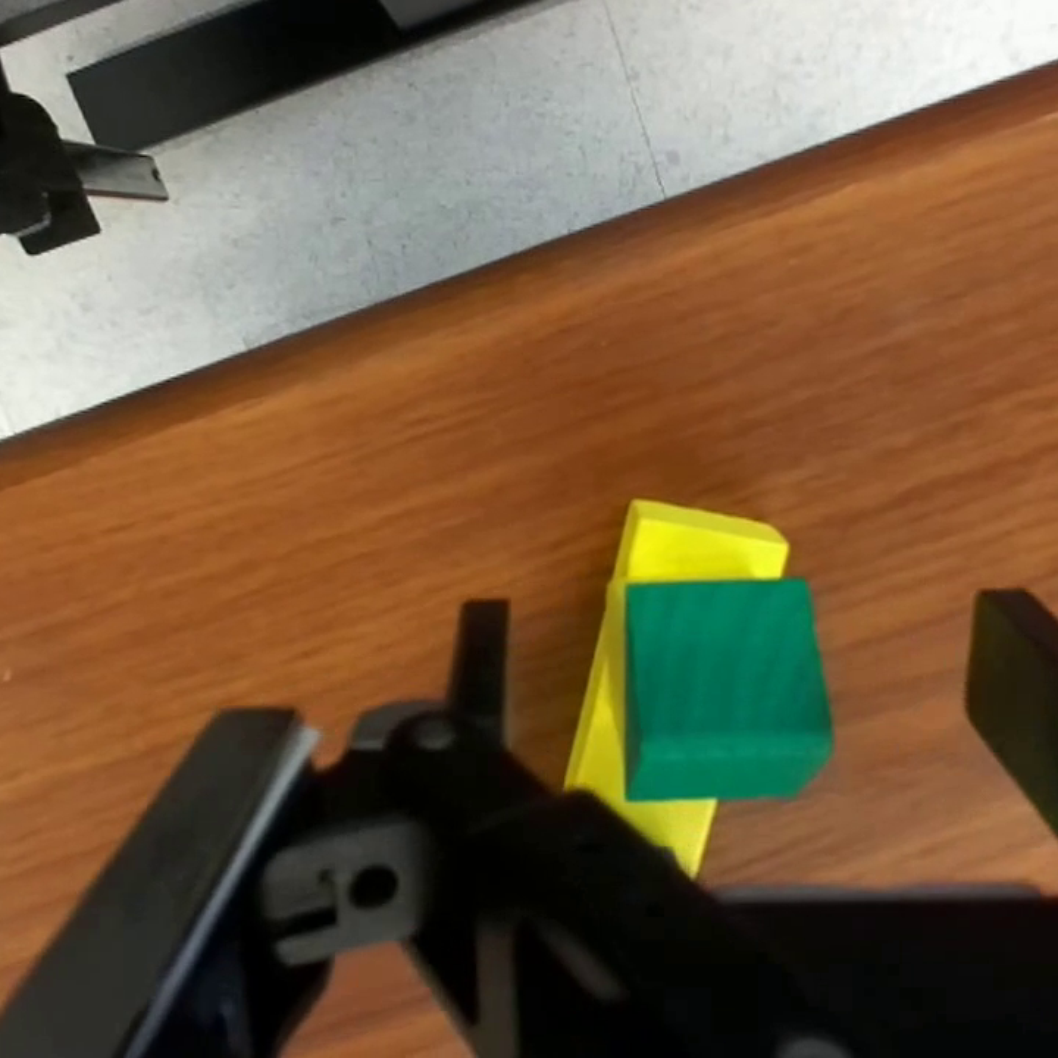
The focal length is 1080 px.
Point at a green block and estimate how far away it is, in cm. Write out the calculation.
Position in the image: (723, 688)
Opposite edges: (724, 581), (729, 798)
Span in pixels = √((729 - 724)² + (798 - 581)²) = 217 px
Actual span ≈ 3.7 cm
Distance = focal length · actual span / span in pixels = 1080 · 3.7 / 217 = 18.4 cm
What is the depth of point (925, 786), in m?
0.232
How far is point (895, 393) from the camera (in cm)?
20.9
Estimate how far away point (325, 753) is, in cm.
22.8
